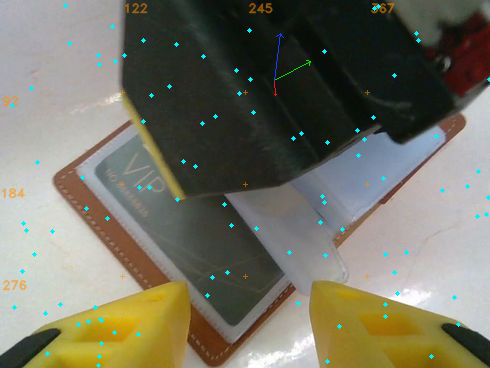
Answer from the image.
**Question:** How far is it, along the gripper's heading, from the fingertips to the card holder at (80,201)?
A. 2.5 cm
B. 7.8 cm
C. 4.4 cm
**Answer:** C. 4.4 cm

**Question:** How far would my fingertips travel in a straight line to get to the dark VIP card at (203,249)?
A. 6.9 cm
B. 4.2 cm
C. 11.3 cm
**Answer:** B. 4.2 cm

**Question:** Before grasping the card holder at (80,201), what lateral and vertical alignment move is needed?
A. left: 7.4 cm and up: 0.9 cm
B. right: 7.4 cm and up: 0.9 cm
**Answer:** A. left: 7.4 cm and up: 0.9 cm

